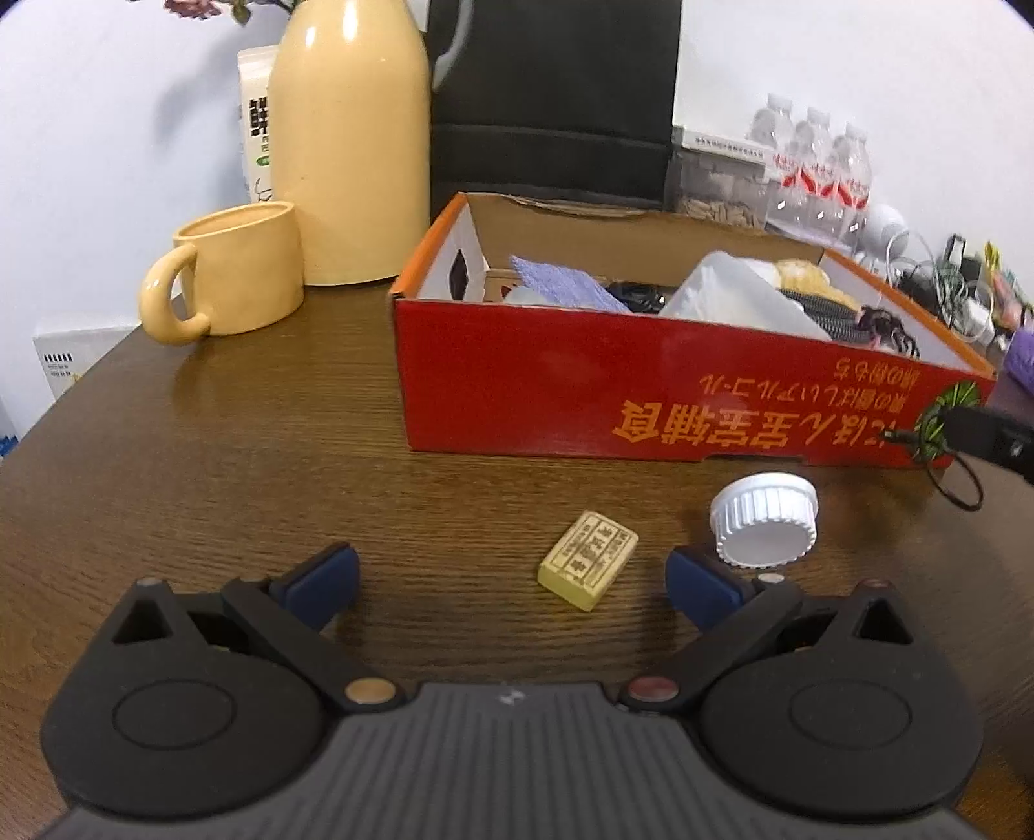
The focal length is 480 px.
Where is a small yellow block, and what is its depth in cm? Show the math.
Location: (589, 559)
Edges: (558, 539), (616, 577)
Size in pixels = √((616 - 558)² + (577 - 539)²) = 69 px
Real size ≈ 2.2 cm
Depth = focal length × real size / size in pixels = 480 × 2.2 / 69 = 15.3 cm
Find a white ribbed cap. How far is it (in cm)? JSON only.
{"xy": [764, 521], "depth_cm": 13.5}
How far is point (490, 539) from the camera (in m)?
0.167
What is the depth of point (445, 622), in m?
0.140
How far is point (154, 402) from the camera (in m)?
0.226
